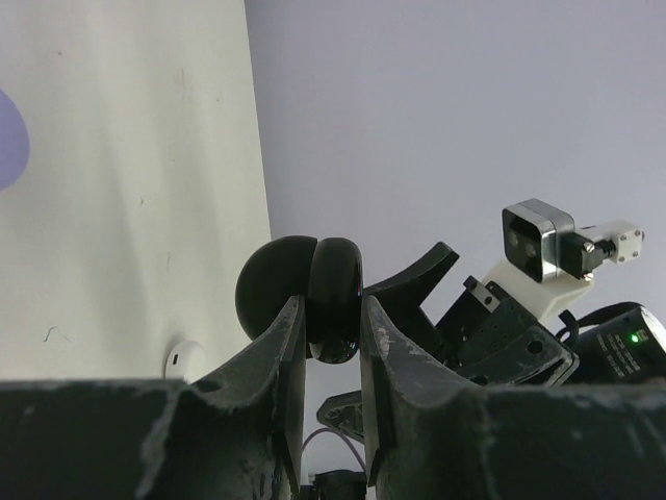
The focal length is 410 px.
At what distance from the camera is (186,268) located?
376 millimetres

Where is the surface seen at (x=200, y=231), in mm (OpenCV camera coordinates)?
(-141, -18, 411)

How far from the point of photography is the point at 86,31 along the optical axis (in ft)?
0.829

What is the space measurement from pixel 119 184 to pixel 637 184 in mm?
810

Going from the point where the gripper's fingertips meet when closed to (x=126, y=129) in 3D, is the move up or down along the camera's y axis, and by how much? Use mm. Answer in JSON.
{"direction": "up", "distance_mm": 105}

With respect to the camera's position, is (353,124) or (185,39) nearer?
(185,39)

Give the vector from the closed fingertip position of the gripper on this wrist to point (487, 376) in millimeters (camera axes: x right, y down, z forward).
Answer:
(76, 44, 52)

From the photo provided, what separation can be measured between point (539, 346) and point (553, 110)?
625mm

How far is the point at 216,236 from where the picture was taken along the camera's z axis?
0.453 meters

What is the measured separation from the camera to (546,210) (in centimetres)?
24.5

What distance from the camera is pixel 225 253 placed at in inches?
18.79

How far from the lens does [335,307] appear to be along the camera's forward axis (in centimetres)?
13.4

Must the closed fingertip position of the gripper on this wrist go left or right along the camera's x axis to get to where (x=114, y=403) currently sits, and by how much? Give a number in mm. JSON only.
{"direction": "left", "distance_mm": 16}

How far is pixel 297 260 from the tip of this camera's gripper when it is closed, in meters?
0.021

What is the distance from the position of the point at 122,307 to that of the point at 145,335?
36 mm

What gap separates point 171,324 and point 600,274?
0.760 meters

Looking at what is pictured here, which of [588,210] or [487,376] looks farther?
[588,210]

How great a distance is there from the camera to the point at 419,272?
0.295 m

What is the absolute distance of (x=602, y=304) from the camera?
0.773 meters

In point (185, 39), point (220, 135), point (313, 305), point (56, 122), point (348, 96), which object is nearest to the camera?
point (313, 305)

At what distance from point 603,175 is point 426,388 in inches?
31.47

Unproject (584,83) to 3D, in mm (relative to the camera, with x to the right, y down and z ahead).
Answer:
(412, -278, 676)

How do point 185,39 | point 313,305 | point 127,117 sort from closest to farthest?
point 313,305 → point 127,117 → point 185,39

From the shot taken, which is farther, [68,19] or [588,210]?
[588,210]

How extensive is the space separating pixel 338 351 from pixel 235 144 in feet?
1.517

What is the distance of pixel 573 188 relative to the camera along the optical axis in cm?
72.0

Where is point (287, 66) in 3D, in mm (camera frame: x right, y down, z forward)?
(-89, -316, 699)
